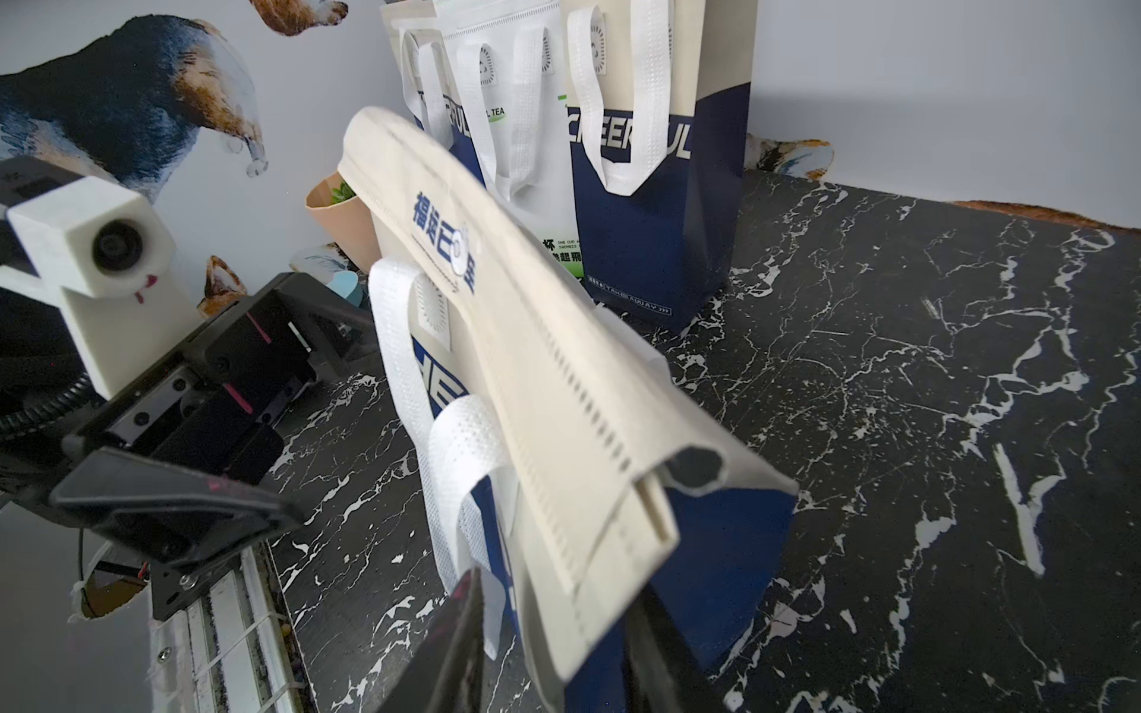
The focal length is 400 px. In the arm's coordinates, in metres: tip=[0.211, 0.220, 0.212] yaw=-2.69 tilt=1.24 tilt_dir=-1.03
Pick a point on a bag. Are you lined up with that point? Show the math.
Bag: at (655, 189)
Going straight down, the gripper lands at: (638, 700)
Error right in the image ≈ 0.066 m
Error up in the image ≈ 0.273 m
Image right, in the arm's axes = (cos(yaw), sin(yaw)) = (cos(-2.69), sin(-2.69)) = (-0.900, -0.436)
Image up, in the arm's axes = (-sin(yaw), cos(yaw)) = (0.436, -0.900)
Move = error right · image right + error up · image up = 0.066 · (-0.900, -0.436) + 0.273 · (0.436, -0.900) = (0.060, -0.274) m
Goal = tip + move = (0.211, 0.220) + (0.060, -0.274) = (0.271, -0.054) m
Distance to move = √(0.060² + (-0.274)²) = 0.280 m
Lined up (within 0.02 m)? 0.280 ≥ 0.02, so no
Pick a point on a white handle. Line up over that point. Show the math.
White handle: at (620, 176)
Going straight down, the gripper lands at: (638, 700)
Error right in the image ≈ 0.040 m (measured parallel to the ground, though from here the point appears left of the landing spot)
Error up in the image ≈ 0.273 m
Image right, in the arm's axes = (cos(yaw), sin(yaw)) = (cos(-2.69), sin(-2.69)) = (-0.900, -0.436)
Image up, in the arm's axes = (-sin(yaw), cos(yaw)) = (0.436, -0.900)
Move = error right · image right + error up · image up = 0.040 · (-0.900, -0.436) + 0.273 · (0.436, -0.900) = (0.083, -0.263) m
Goal = tip + move = (0.211, 0.220) + (0.083, -0.263) = (0.294, -0.043) m
Distance to move = √(0.083² + (-0.263)²) = 0.276 m
Already lined up (within 0.02 m)? 0.276 ≥ 0.02, so no
